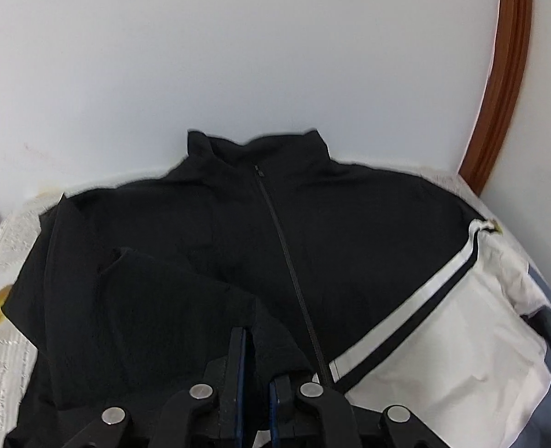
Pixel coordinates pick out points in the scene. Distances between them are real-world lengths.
Measured point to point, the spot at (x=320, y=370) and the spot at (x=459, y=69) are 57.6 cm apart.
From the viewpoint of this photo, the spot at (x=459, y=69) is 40.7 cm away.
Along the camera's viewing axis, the spot at (x=320, y=370) is 19.9 cm out.
A straight line from the spot at (x=282, y=308) to the spot at (x=312, y=28) would be 36.6 cm long.
